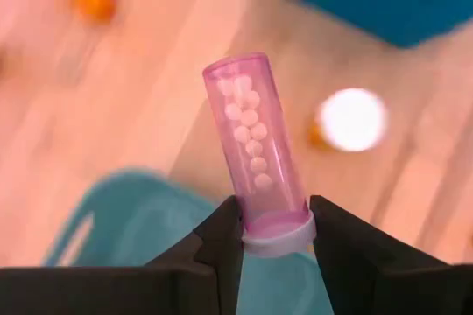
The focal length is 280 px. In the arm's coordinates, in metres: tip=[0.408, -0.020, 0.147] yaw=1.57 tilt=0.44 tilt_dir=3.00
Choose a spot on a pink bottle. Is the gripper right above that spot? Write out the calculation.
Pink bottle: pixel (255, 150)
Where the gripper would land: (278, 209)
Error right in the image: about -0.010 m
Error up in the image: about 0.021 m
Image right, in the arm's axes = (cos(yaw), sin(yaw)) = (cos(1.57), sin(1.57)) = (0.001, 1.000)
Image up, in the arm's axes = (-sin(yaw), cos(yaw)) = (-1.000, 0.001)
Move = error right * image right + error up * image up = -0.010 * (0.001, 1.000) + 0.021 * (-1.000, 0.001) = (-0.021, -0.010) m
Goal = tip + move = (0.408, -0.020) + (-0.021, -0.010) = (0.387, -0.030) m
Length of the move = sqrt((-0.021)^2 + (-0.010)^2) = 0.023 m
Lined up (within 0.02 m)? 0.023 >= 0.02, so no
